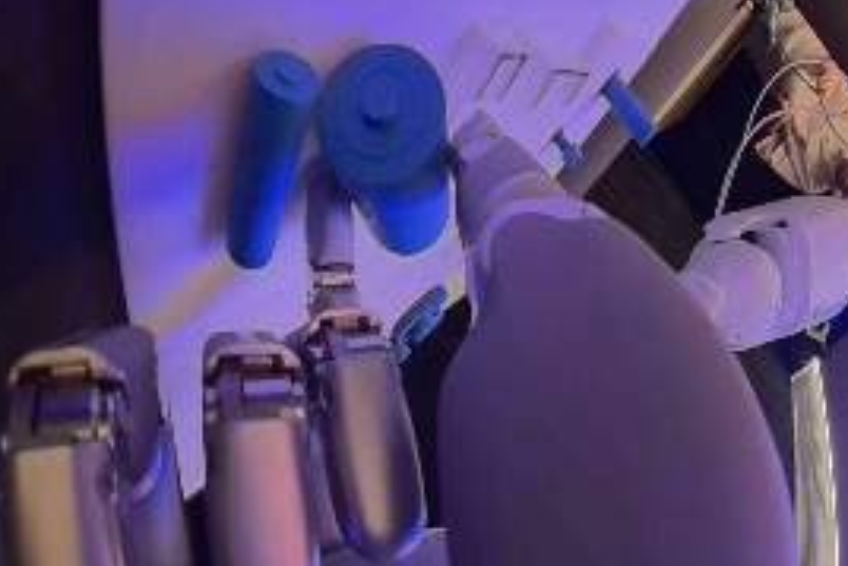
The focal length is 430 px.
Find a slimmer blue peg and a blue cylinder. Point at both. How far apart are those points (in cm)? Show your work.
Slimmer blue peg: at (273, 150), depth ≈ 8.7 cm
Blue cylinder: at (393, 143), depth ≈ 10.8 cm
Gap across the image ≈ 2.5 cm
Depth gap = 10.8 - 8.7 = 2.1 cm
Straight-line distance = √(gap across the image² + depth gap²) = √(2.5² + 2.1²) = 3.3 cm
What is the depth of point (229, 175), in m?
0.104
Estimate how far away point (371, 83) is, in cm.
10.7
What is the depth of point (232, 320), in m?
0.157
